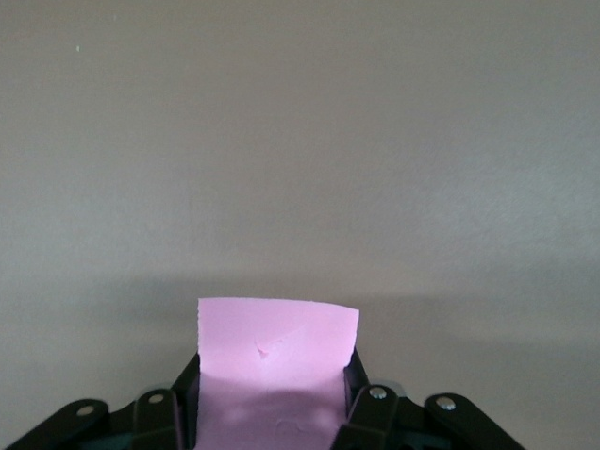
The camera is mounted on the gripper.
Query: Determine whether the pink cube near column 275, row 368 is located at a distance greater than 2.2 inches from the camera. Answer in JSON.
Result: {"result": true}
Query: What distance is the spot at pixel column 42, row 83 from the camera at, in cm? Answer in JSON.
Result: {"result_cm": 28.6}
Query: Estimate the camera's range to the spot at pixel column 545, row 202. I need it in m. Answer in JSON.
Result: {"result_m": 0.226}
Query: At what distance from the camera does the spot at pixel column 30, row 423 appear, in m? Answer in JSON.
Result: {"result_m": 0.263}
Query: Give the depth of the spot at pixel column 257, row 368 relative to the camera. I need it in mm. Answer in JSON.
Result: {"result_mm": 130}
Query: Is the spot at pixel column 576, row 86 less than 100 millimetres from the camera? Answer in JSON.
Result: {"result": false}
